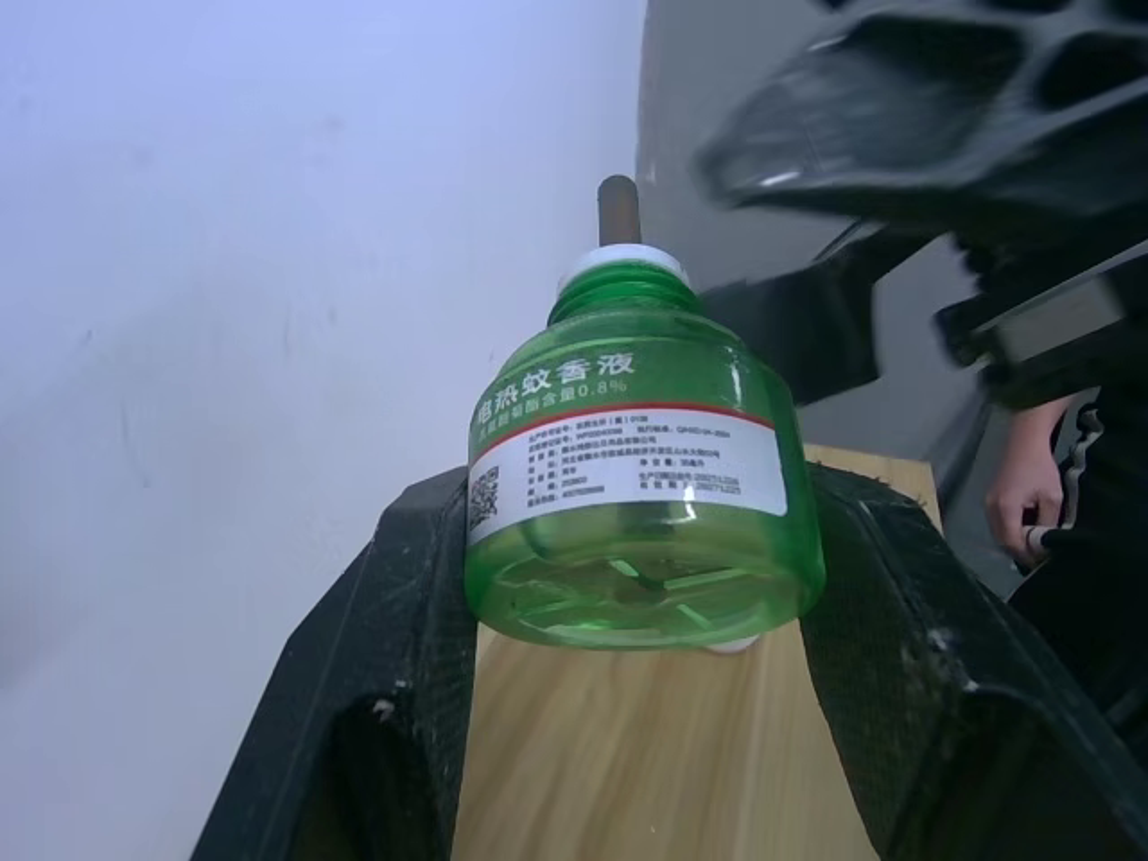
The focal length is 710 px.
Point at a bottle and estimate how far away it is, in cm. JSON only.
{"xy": [643, 519], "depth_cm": 6.7}
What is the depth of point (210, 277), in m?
0.24
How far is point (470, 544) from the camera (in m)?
0.08
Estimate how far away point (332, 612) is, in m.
0.07
